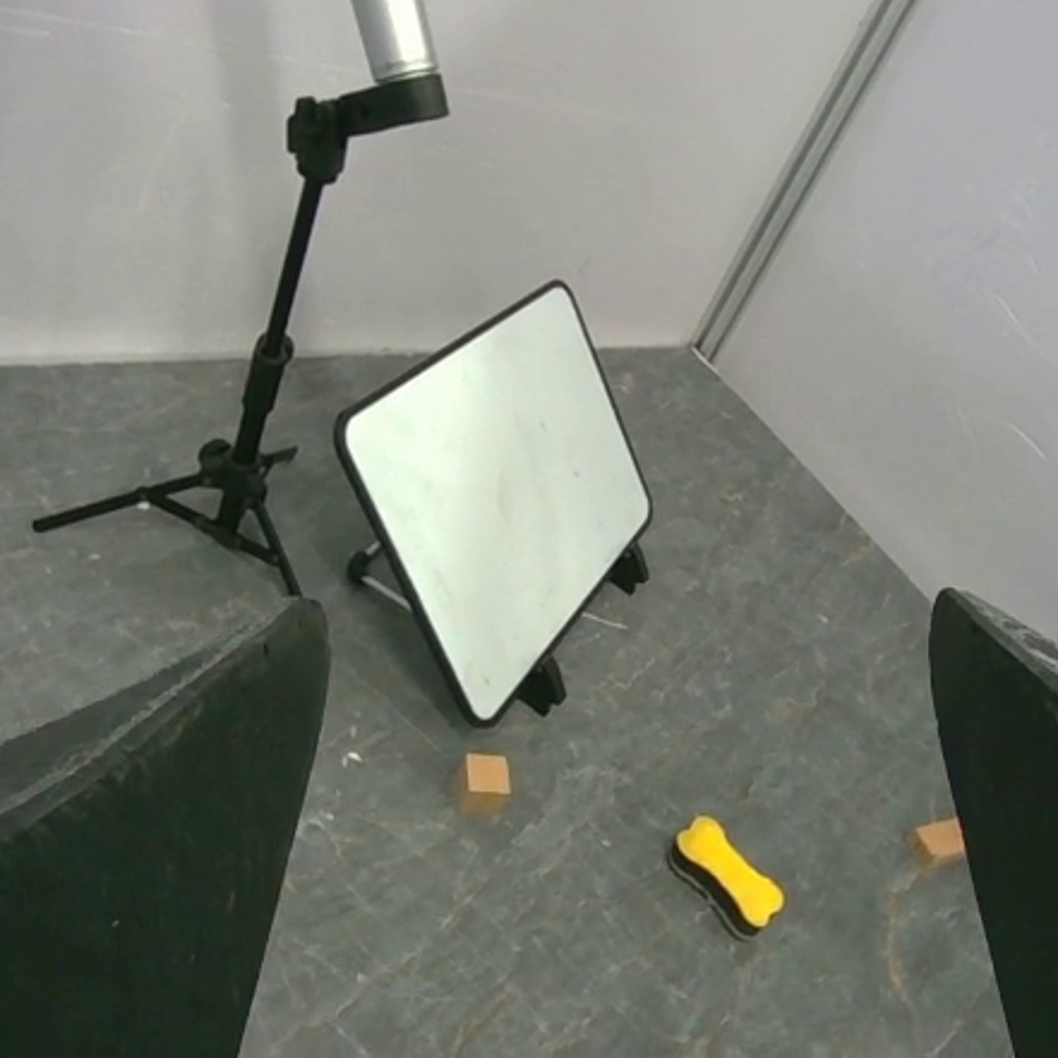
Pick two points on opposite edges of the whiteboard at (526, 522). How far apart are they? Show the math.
True size ≈ 20.4 cm
Edge pixels: (442, 350), (573, 617)
Apparent size = √((573 - 442)² + (617 - 350)²) = 297 px
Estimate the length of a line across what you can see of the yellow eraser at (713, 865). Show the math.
True size ≈ 7.2 cm
Edge pixels: (681, 831), (767, 921)
Apparent size = √((767 - 681)² + (921 - 831)²) = 124 px
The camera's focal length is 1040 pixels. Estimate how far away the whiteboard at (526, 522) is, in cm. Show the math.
Distance from the camera = focal length × true size / apparent size = 1040 × 20.4 / 297 = 71.4 cm
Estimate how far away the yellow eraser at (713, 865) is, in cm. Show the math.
Distance from the camera = focal length × true size / apparent size = 1040 × 7.2 / 124 = 60.4 cm
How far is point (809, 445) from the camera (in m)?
1.117
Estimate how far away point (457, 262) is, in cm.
92.5
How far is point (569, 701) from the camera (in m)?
0.699
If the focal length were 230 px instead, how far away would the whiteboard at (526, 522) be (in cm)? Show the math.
Distance from the camera = focal length × true size / apparent size = 230 × 20.4 / 297 = 15.8 cm
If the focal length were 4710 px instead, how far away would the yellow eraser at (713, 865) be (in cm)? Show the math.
Distance from the camera = focal length × true size / apparent size = 4710 × 7.2 / 124 = 273.5 cm
